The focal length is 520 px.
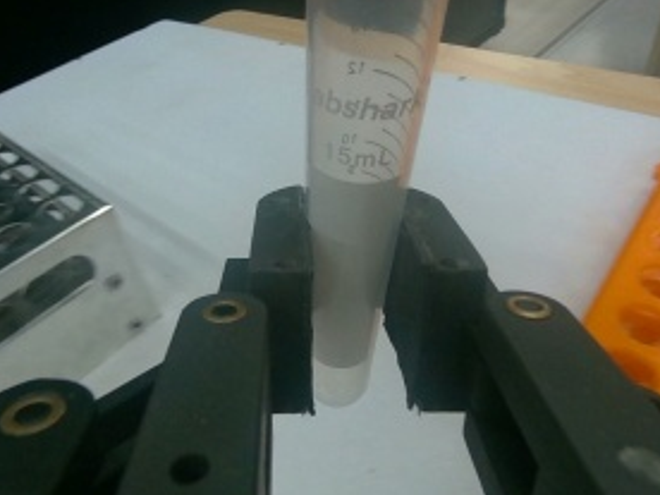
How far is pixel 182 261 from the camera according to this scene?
0.297 metres

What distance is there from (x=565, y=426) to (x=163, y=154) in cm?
37.7

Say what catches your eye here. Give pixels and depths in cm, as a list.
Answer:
- orange-capped tube [371, 190]: 7.5 cm

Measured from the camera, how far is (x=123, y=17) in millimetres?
818

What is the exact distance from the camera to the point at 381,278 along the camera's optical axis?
3.66 inches

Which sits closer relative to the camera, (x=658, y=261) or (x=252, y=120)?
(x=658, y=261)

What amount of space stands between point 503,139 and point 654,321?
0.201 metres

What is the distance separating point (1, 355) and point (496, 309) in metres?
0.208

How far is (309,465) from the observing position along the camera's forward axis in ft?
0.666

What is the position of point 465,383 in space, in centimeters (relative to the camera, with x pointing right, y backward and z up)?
(2.1, -8.4, -2.2)

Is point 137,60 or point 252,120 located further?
point 137,60

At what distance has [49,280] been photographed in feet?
0.710

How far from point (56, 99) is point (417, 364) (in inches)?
20.10

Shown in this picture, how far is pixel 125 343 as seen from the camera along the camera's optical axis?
255 millimetres

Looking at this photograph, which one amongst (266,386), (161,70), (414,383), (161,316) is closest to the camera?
(266,386)

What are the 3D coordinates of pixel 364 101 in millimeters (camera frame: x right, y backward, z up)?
(4, -62, 18)

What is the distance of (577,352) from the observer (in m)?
0.066

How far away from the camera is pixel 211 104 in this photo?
43.9 centimetres
